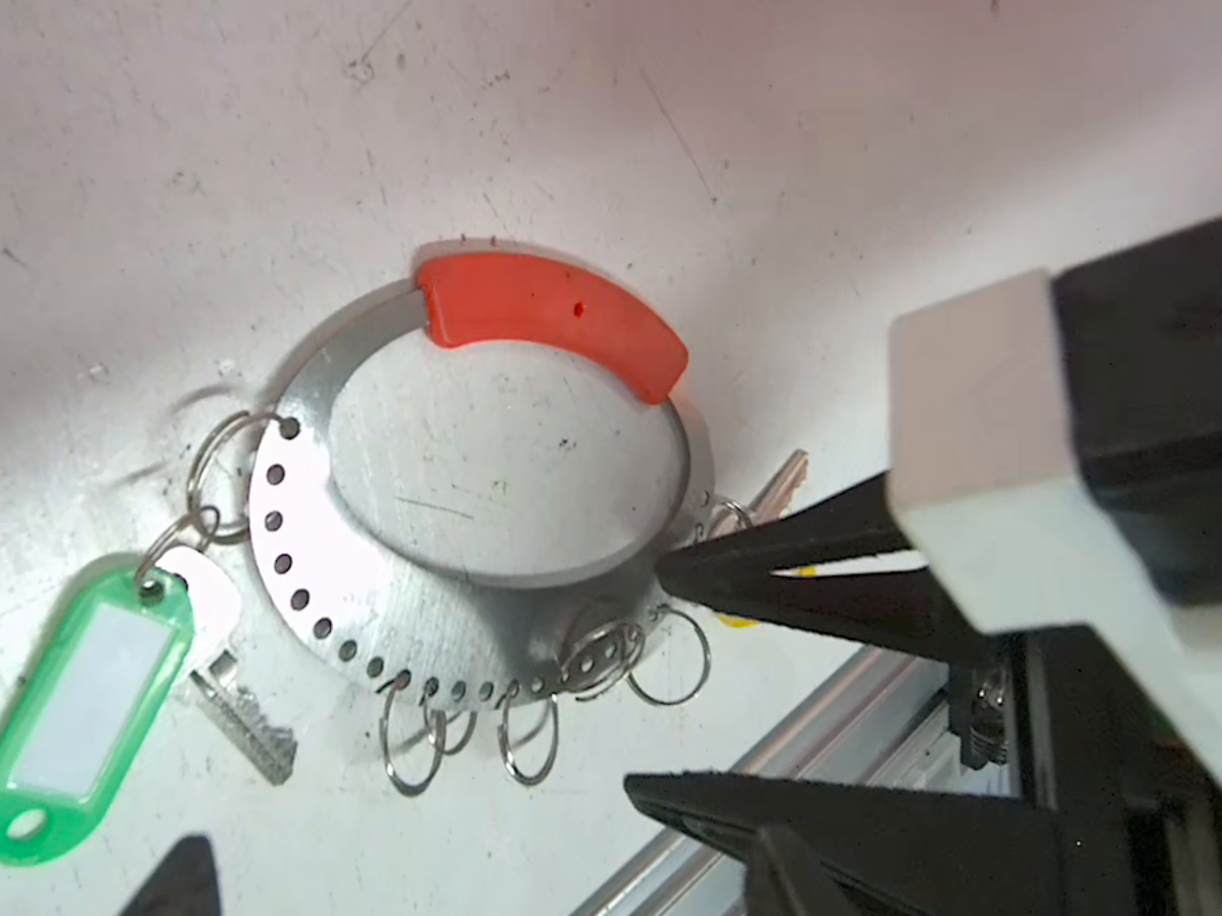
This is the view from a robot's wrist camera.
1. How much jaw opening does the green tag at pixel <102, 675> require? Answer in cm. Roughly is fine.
Roughly 2 centimeters
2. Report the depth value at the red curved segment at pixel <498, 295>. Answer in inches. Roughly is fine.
Roughly 8 inches
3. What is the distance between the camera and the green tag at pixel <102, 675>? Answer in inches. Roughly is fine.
Roughly 6 inches
